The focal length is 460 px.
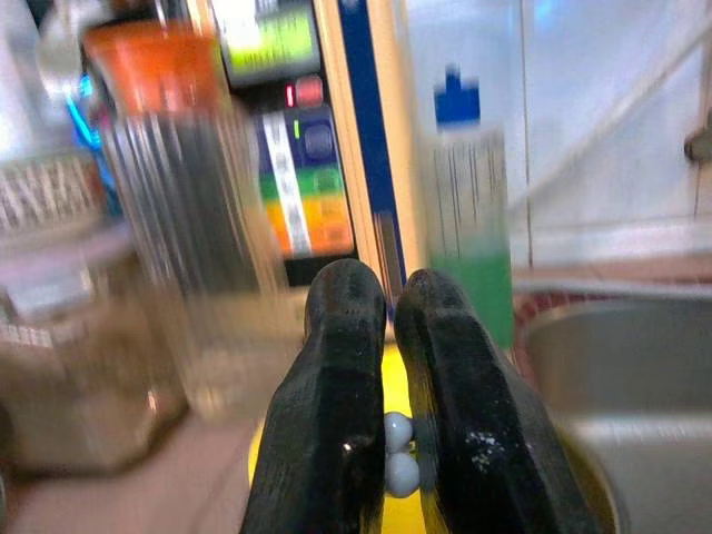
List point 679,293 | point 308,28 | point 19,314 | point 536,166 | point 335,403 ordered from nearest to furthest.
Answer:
point 335,403 < point 19,314 < point 308,28 < point 679,293 < point 536,166

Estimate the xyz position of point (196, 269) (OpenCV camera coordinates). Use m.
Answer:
(-0.101, 0.004, 0.284)

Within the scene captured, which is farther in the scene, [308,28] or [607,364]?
[607,364]

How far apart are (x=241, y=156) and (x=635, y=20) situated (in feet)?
1.255

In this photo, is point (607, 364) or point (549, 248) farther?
point (549, 248)

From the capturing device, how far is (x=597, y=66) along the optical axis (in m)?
0.424

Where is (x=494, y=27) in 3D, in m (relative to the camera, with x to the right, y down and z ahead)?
(0.135, -0.230, 0.433)

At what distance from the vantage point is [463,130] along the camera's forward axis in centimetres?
29.8

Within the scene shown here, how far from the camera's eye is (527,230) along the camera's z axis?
48.3 cm

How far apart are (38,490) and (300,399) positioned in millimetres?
312

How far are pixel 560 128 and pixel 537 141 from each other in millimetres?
24

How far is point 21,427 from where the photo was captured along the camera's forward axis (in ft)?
0.882

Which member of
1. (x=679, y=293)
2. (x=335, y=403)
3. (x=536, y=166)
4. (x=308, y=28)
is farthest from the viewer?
(x=536, y=166)

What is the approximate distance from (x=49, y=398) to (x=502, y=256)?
0.999 feet

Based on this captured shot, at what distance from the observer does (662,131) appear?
0.432 metres

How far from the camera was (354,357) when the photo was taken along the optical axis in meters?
0.067

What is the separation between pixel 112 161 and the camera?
0.858ft

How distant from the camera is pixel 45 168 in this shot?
0.250 m

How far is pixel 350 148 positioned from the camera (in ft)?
1.018

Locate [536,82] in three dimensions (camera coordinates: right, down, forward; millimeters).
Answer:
(179, -178, 439)

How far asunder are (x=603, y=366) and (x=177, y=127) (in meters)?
0.416

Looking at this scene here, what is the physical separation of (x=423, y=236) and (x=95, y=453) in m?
0.255

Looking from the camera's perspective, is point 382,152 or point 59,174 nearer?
point 59,174
